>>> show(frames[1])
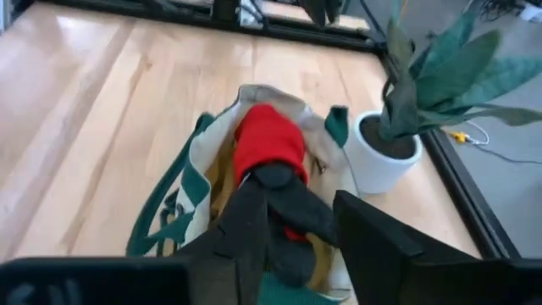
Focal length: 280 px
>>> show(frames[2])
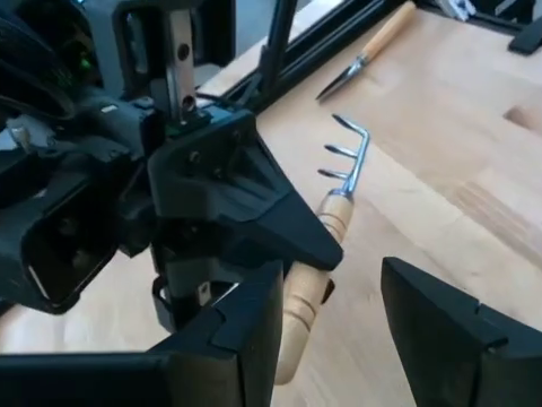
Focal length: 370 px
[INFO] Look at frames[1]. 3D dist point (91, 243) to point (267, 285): 21.8 cm
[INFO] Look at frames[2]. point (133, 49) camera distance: 13.3 cm
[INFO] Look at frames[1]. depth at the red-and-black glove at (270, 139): 22.3 cm
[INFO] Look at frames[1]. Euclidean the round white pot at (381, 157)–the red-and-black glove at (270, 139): 18.0 cm
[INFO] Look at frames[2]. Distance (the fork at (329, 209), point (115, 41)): 10.5 cm
